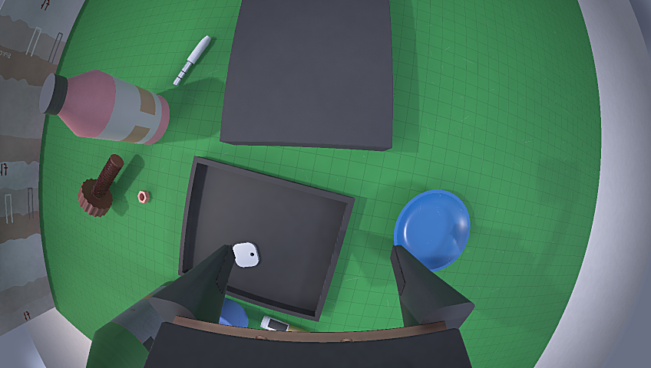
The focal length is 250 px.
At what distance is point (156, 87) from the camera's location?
0.719 feet

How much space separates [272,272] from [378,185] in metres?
0.131

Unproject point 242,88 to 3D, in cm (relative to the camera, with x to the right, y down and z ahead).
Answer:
(-6.8, -7.8, 18.3)

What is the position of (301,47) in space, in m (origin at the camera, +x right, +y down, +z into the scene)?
(-0.020, -0.113, 0.180)

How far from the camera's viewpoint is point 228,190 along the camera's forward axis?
0.722ft

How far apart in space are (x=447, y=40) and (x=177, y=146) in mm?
308

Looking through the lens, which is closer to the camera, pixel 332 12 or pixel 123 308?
pixel 332 12

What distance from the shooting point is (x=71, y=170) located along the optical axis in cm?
22.8

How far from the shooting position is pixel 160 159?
0.733ft

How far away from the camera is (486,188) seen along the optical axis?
0.218 m

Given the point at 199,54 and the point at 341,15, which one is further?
the point at 199,54

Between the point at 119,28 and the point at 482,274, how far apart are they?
22.83 inches

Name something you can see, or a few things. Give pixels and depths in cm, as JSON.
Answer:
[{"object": "bowl", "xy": [434, 228], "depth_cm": 21.7}, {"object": "battery", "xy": [279, 325], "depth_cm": 21.8}, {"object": "key", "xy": [246, 254], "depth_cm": 22.0}, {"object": "tray", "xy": [276, 231], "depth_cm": 22.1}, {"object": "nut", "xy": [141, 196], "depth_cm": 22.3}, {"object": "bottle", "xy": [127, 336], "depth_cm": 12.3}]

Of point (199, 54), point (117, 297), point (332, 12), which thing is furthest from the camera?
point (117, 297)

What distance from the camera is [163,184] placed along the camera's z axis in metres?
0.225

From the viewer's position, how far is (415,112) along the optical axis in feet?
0.707

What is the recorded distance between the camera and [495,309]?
0.225 m

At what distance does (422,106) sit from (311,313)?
0.229 metres
